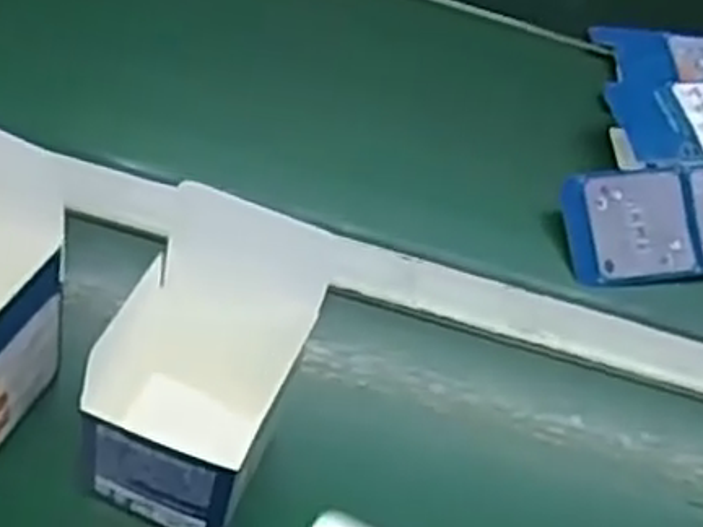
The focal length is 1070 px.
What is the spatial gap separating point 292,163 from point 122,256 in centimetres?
25.8

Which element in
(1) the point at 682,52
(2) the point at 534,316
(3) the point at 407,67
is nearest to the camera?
(2) the point at 534,316

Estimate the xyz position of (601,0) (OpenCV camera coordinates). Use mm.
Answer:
(210, -221, 909)

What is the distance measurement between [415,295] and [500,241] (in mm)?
102

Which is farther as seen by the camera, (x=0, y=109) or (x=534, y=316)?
(x=0, y=109)

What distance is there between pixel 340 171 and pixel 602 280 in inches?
8.01

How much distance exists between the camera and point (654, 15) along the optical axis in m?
0.898

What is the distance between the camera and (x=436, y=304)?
0.683m

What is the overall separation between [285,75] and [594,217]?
0.793ft

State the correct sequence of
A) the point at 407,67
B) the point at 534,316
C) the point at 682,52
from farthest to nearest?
1. the point at 682,52
2. the point at 407,67
3. the point at 534,316

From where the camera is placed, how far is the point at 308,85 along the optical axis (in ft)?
2.554

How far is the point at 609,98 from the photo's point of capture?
30.86 inches

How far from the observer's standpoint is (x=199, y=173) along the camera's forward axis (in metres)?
0.808

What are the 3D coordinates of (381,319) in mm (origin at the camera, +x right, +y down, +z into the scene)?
(18, 35, 661)

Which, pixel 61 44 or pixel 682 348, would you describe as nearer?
pixel 682 348

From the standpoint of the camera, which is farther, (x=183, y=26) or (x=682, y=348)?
(x=183, y=26)

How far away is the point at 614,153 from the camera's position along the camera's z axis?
30.78 inches

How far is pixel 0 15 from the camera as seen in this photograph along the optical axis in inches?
30.23

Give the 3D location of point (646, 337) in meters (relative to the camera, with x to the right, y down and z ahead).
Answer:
(0.188, 0.047, 0.686)

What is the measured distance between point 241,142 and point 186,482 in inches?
13.29

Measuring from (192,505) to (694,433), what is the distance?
327 mm

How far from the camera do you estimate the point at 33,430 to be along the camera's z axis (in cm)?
57.6

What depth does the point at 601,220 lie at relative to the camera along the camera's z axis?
2.383ft
